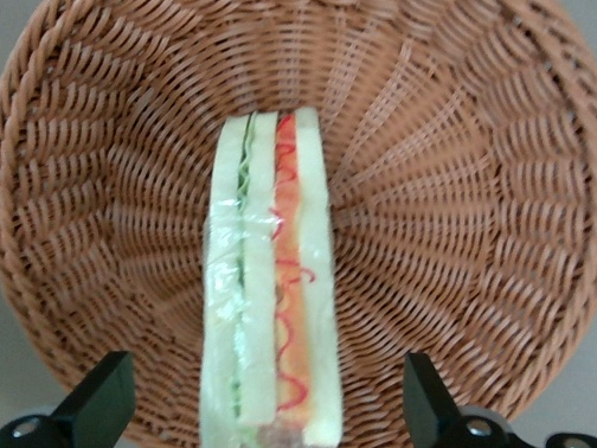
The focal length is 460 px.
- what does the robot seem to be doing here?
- It looks like it's picking up a wrapped sandwich from, or placing it into, a container.
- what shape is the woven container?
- round
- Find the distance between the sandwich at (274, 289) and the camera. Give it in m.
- Approximately 0.176 metres
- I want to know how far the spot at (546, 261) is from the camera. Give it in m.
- Approximately 0.227 metres
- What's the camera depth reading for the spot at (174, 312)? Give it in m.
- Approximately 0.274 metres
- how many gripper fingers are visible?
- two
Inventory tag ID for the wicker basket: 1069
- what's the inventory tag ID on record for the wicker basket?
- The wicker basket's inventory tag ID is 1069.
